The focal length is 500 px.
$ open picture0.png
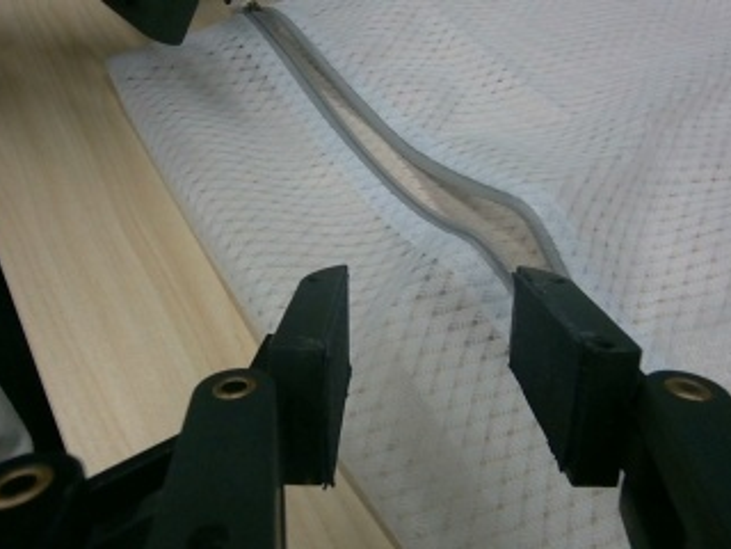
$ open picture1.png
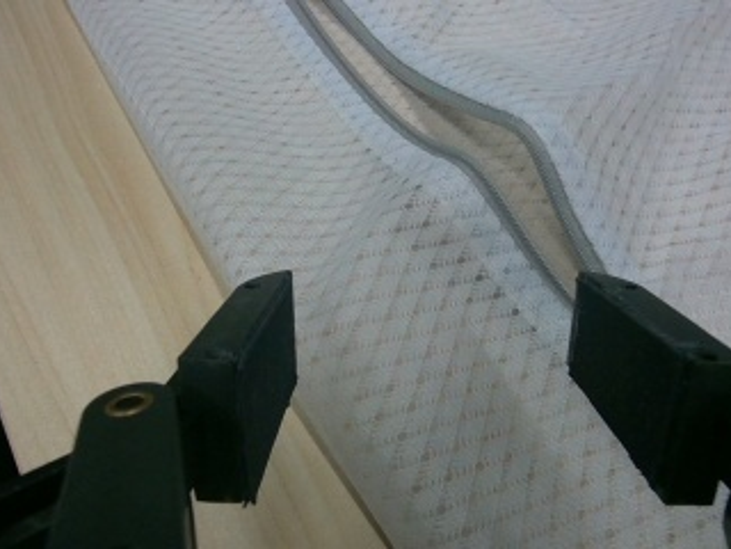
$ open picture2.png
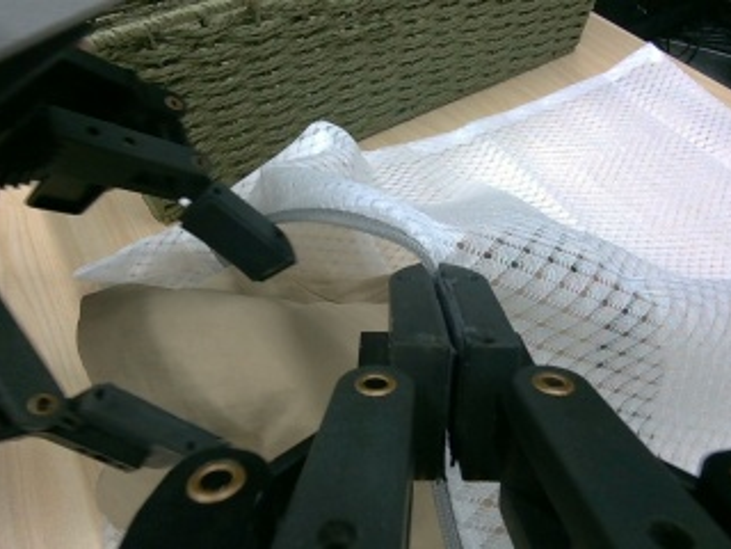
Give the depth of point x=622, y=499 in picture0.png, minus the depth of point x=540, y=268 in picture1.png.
-63 mm
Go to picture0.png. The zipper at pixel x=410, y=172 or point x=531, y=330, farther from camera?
The zipper at pixel x=410, y=172
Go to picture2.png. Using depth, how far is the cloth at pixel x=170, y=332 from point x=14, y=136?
76 mm
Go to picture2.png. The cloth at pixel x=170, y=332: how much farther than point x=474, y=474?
101 mm
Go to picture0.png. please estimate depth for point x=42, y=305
183 mm
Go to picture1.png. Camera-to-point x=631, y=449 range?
78 mm
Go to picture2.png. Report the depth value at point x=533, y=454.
62 mm
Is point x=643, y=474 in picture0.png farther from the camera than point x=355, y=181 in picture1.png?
No
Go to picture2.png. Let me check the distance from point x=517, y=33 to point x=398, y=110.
112 mm
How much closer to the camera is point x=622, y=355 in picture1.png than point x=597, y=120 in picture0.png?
132 mm
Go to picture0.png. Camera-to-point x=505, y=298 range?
156 mm
